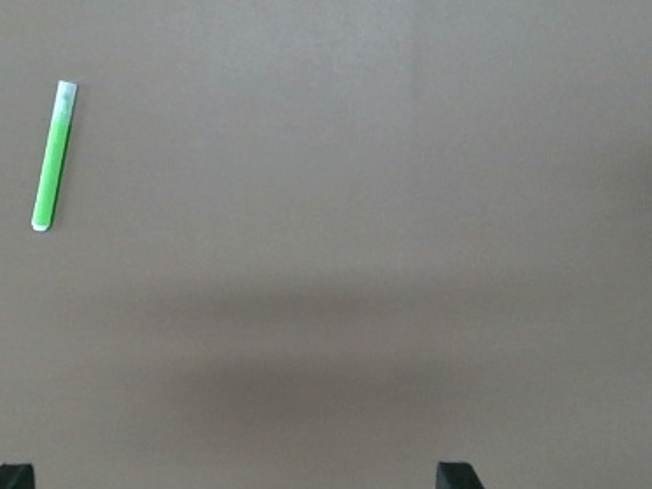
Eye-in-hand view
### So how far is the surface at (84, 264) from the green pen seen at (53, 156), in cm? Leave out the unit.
9.7

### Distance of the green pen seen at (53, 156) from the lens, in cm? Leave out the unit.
56.2

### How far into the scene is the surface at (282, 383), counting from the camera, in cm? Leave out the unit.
59.5

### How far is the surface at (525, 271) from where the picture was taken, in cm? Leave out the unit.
57.7

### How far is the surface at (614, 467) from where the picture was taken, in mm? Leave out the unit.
603

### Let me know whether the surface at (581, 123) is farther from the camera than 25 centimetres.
yes

